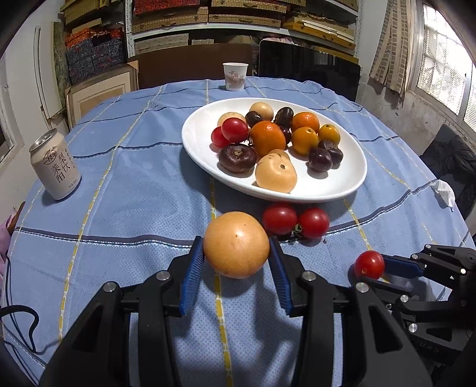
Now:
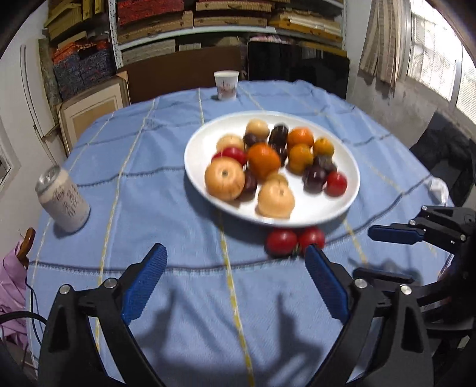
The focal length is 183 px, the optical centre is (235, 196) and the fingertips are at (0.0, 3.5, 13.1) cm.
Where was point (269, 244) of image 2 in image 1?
[266, 220]
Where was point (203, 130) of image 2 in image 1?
[204, 109]
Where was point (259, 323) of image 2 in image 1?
[245, 314]
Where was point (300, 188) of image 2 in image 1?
[303, 169]
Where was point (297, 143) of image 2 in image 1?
[302, 126]
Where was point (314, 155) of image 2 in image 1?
[319, 139]
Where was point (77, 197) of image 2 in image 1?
[69, 162]
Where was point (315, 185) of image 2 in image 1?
[319, 166]
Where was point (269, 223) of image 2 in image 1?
[267, 193]
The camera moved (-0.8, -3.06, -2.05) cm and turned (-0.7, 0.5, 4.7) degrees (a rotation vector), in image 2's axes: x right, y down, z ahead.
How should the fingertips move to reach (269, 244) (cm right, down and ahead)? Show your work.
Same point in image 1: (266, 220)
Lens distortion: small
Corrected for the turn = (266, 220) rotated by (0.7, -0.5, -4.7) degrees = (266, 215)
Disparity in y = 215 - 244 = -29 px
Pixels from centre = 215 - 196 = 19 px
Depth = (focal length * move down - pixels from centre * move ahead) / disparity = (183 * (-3.06) - 19 * (-2.05)) / (-29) = (-559.98 - (-38.95)) / (-29) = -521.03 / (-29) = 18.0 cm
Right of the camera ≈ 3.5 cm
Down from the camera ≈ 4.9 cm
From the fingertips = (right, down, depth) - fingertips = (3.5, 4.9, 18.0) - (0.0, 3.5, 13.1) = (3.5, 1.4, 4.9) cm
Between the fingers? no
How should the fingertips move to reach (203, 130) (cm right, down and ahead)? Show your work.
Same point in image 1: (204, 109)
Lens distortion: too large to triangulate
Estimated depth ≈ 28.3 cm
Right of the camera ≈ -5.2 cm
Down from the camera ≈ -10.7 cm
From the fingertips = (right, down, depth) - fingertips = (-5.2, -10.7, 28.3) - (0.0, 3.5, 13.1) = (-5.2, -14.2, 15.2) cm
Between the fingers? no
